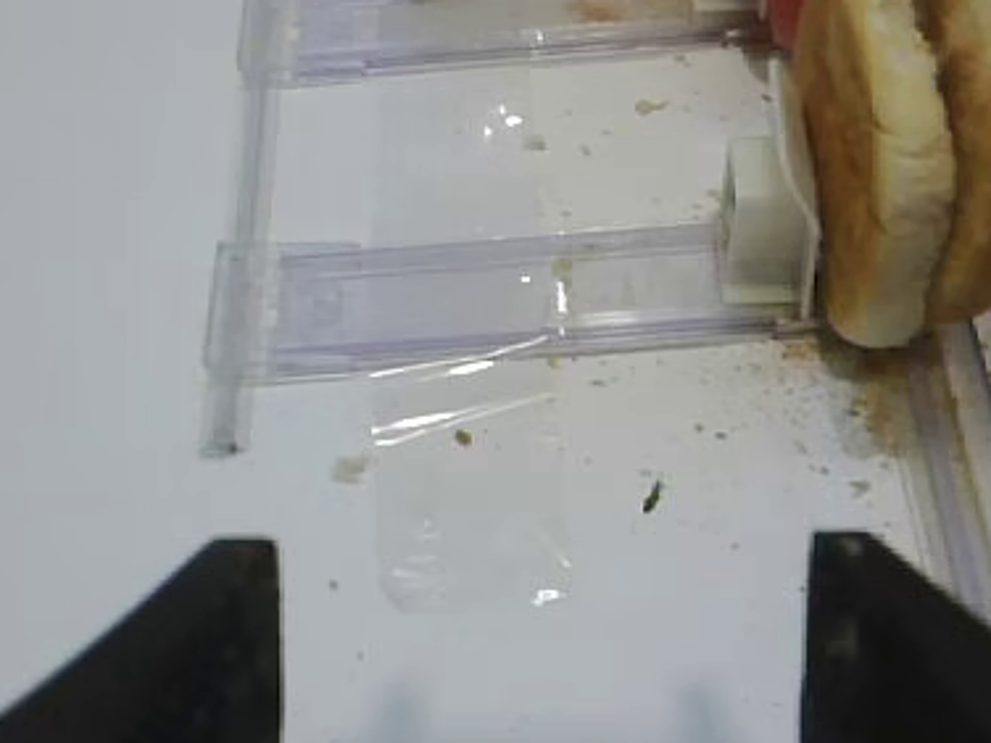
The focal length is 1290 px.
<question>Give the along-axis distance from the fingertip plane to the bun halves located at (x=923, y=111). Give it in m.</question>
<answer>0.144 meters</answer>
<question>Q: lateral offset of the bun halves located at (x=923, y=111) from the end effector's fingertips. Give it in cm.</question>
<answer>Right 7.6 centimeters</answer>
